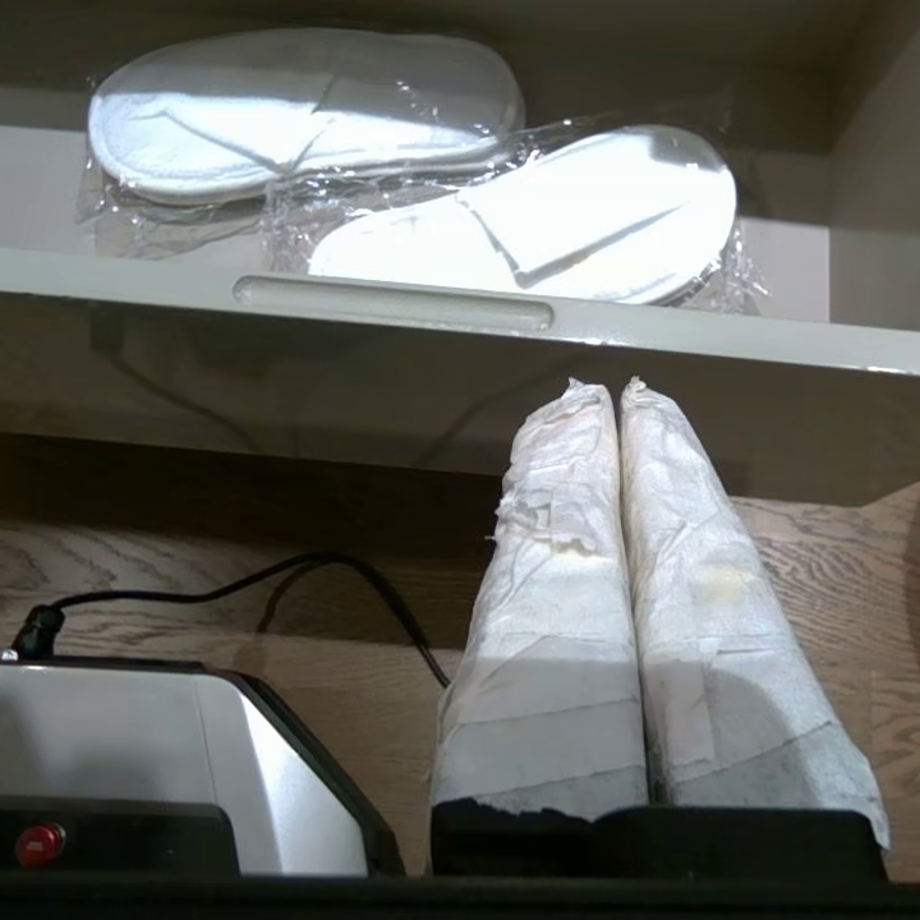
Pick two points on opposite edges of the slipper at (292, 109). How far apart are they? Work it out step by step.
True span: about 27.1 cm
Edge pixels: (88, 135), (514, 82)
Span in the image = sqrt((514 - 88)^2 + (135 - 82)^2) = 429 px
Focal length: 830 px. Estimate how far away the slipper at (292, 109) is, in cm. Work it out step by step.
Depth = focal length * true span / span in the image = 830 * 27.1 / 429 = 52.4 cm
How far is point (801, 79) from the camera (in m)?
0.574
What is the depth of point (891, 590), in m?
0.896
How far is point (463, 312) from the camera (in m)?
0.308
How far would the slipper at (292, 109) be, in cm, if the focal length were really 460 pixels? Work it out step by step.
Depth = focal length * true span / span in the image = 460 * 27.1 / 429 = 29.1 cm
